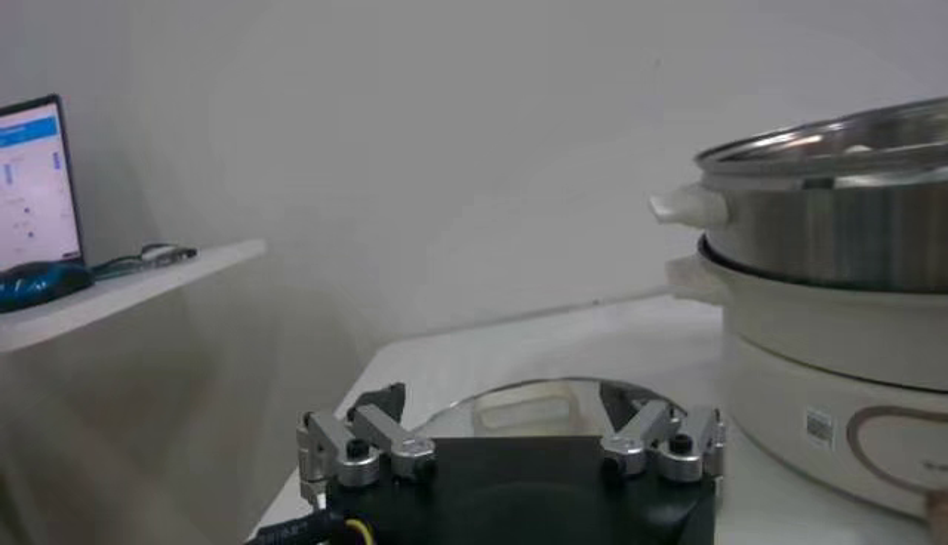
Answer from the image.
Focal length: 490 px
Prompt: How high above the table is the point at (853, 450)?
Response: 4.8 cm.

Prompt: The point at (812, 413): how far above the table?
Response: 6.3 cm.

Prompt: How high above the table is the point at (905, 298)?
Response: 14.6 cm.

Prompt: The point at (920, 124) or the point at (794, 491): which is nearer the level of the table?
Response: The point at (794, 491).

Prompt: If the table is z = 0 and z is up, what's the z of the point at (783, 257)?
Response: 16.1 cm.

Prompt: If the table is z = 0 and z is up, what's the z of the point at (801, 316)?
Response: 12.5 cm.

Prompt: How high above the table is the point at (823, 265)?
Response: 16.0 cm.

